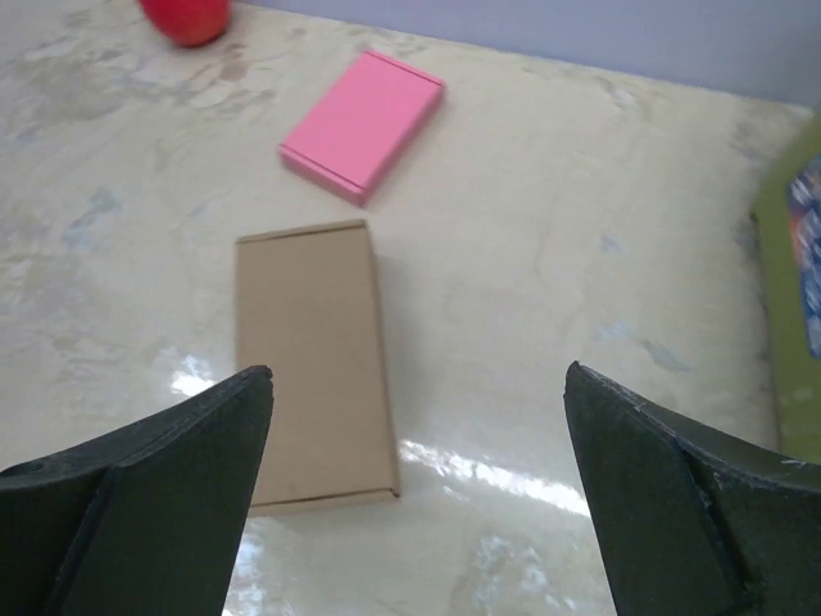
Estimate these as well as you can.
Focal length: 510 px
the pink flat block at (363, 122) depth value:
40.9 cm
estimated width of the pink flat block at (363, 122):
8.2 cm
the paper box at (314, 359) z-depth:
31.3 cm
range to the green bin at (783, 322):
32.6 cm
